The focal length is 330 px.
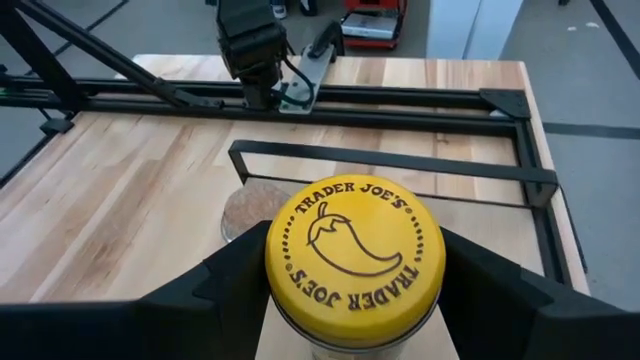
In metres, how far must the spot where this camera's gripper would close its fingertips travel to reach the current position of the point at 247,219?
0.062

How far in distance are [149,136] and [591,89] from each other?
192.3cm

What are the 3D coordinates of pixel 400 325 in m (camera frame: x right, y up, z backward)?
(0.018, -0.033, -0.074)

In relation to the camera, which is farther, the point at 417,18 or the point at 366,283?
the point at 417,18

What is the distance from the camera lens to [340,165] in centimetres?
44.0

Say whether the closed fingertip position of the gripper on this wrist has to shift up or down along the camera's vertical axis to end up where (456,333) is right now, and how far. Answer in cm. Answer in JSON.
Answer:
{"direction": "down", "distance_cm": 2.1}

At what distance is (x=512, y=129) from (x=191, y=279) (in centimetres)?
46.5

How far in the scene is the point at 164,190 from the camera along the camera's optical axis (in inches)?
17.66

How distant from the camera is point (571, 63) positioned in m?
1.691

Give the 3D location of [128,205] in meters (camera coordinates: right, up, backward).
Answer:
(-0.263, -0.031, -0.439)

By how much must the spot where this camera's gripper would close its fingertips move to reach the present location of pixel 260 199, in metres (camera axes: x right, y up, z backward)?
(-0.040, 0.010, -0.049)

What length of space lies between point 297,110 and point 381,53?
158.9 cm

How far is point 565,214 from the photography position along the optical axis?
0.339 m

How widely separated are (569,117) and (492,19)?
0.566 m

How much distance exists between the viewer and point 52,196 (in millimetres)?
465

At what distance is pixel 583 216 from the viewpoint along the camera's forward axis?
3.766ft

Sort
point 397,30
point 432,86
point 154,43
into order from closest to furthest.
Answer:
point 432,86 → point 397,30 → point 154,43

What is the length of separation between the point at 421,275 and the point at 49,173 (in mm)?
614

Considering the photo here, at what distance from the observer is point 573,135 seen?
138.4 centimetres

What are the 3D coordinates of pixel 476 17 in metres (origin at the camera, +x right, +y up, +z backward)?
(0.712, 0.759, -1.474)

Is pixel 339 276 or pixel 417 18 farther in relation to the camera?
pixel 417 18

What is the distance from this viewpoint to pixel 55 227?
0.429 metres

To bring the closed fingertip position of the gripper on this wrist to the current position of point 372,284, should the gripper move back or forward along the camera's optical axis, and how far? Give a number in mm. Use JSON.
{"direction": "back", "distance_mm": 32}

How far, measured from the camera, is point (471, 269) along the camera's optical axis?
78 mm

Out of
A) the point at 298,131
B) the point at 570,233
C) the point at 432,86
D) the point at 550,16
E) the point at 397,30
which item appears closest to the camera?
the point at 570,233

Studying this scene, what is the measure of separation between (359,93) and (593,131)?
1424 mm

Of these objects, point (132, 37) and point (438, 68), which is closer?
point (438, 68)
